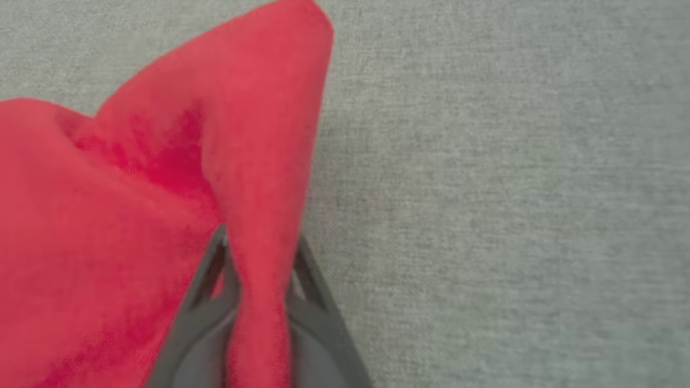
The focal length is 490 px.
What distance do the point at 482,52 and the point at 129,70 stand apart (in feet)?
0.443

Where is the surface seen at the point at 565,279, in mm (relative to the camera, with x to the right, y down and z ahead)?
(50, 20, 127)

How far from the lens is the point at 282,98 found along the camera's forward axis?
0.103 meters

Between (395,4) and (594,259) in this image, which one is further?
(395,4)

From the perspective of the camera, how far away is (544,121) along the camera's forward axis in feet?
0.517

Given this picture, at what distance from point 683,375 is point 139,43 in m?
0.210

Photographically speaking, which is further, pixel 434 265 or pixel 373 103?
pixel 373 103

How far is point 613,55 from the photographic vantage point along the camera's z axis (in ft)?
0.572

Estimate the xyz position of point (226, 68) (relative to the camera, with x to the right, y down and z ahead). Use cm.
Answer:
(-2.6, -2.8, 10.6)

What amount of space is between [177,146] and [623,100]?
0.130 m

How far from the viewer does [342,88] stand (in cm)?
17.2

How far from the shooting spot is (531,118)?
159 millimetres

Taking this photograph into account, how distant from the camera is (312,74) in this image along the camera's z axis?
0.356 feet

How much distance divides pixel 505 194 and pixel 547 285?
2.7 centimetres

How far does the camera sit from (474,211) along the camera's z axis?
0.139 m

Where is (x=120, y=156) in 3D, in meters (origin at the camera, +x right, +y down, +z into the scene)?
(-0.061, -0.010, 0.125)

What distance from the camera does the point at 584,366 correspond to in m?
0.115

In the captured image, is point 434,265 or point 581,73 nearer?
point 434,265

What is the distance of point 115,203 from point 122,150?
0.056ft

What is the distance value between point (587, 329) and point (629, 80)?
86mm

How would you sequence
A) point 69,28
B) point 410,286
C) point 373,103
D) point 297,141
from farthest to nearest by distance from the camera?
point 69,28, point 373,103, point 410,286, point 297,141

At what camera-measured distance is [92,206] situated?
11.6 centimetres

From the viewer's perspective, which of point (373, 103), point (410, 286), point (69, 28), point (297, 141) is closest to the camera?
point (297, 141)
